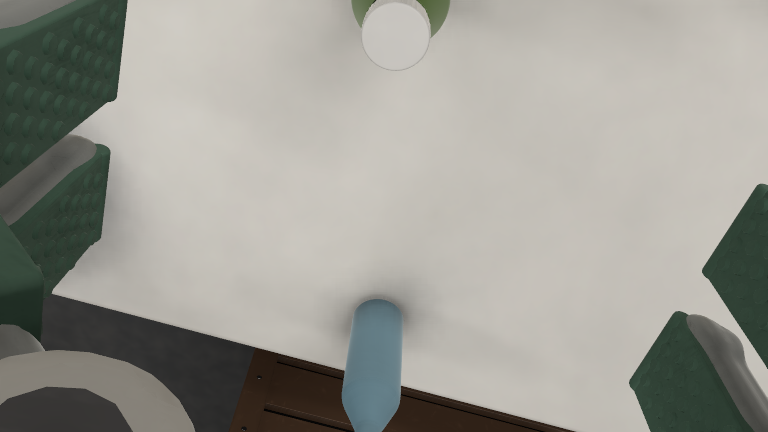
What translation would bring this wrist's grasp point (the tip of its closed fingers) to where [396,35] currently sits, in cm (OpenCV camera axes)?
(0.0, -7.6, 16.4)

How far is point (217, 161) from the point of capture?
0.529 m

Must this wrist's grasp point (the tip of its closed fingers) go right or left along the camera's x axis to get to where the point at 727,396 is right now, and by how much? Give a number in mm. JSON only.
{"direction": "right", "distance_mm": 53}

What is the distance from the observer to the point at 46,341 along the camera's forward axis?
5.477 feet

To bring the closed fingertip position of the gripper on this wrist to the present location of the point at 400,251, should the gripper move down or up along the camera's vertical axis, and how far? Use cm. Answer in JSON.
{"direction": "down", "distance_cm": 3.0}

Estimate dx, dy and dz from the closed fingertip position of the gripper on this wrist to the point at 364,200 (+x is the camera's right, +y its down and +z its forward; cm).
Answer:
(-2.1, -1.1, 41.0)

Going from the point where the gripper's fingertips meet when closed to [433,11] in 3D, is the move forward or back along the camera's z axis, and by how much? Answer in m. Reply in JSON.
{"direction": "forward", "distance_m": 0.203}

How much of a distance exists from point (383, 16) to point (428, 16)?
1.05 inches

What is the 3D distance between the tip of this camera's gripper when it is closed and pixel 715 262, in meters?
0.057

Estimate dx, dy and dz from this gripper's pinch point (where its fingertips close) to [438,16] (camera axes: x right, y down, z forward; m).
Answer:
(0.022, -0.098, 0.213)

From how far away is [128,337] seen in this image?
5.413ft

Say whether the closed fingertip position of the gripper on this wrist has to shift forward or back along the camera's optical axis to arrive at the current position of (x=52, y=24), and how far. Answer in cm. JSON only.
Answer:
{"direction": "back", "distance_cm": 3.9}

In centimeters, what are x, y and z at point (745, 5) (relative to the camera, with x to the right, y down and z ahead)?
(23.8, -13.8, 45.2)

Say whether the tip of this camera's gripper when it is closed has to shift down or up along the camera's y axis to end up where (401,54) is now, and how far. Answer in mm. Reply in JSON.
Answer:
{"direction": "up", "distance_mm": 69}

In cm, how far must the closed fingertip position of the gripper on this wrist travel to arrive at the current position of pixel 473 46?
36.8

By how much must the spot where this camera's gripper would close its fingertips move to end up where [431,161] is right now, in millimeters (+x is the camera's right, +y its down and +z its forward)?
(30, -40, 390)

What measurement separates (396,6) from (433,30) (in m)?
0.065

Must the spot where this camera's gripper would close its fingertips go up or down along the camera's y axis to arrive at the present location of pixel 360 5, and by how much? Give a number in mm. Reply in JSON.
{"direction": "up", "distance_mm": 103}

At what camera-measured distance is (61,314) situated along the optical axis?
63.96 inches

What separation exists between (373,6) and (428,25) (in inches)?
1.01
